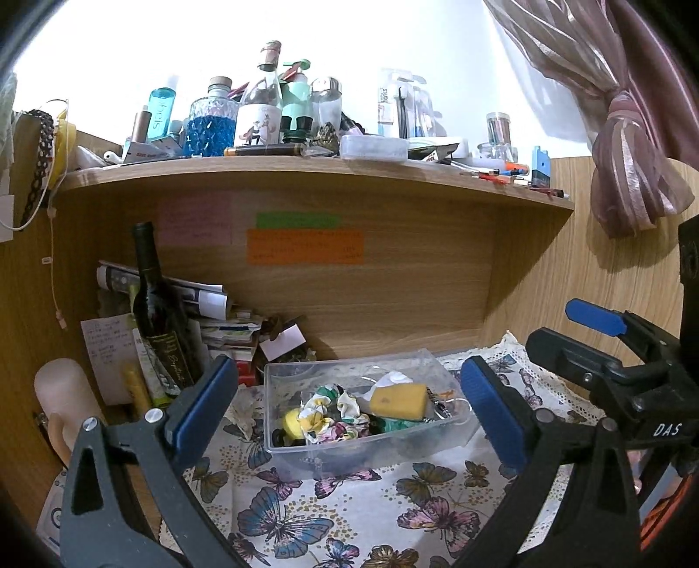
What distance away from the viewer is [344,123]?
34.9cm

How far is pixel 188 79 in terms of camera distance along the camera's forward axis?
34.0cm

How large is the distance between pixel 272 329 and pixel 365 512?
0.302 m

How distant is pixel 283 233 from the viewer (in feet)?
1.483

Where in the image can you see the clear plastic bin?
(367,441)

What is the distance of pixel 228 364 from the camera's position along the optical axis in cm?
9.9

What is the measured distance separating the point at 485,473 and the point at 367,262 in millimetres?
406

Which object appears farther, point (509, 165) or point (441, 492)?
point (509, 165)

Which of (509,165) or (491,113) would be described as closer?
(509,165)

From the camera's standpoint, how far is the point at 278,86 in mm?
249

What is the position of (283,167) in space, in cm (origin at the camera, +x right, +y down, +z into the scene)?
(-6.1, -10.6, 22.8)

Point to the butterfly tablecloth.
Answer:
[332, 516]

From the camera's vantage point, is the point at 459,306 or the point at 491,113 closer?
the point at 491,113

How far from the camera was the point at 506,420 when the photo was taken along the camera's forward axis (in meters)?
0.068

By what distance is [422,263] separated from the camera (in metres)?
0.529

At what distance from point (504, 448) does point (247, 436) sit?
0.335m

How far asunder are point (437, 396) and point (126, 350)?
17.90 inches

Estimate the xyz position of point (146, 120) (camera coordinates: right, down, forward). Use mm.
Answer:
(-247, -197, 209)

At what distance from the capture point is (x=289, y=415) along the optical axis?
0.294 meters
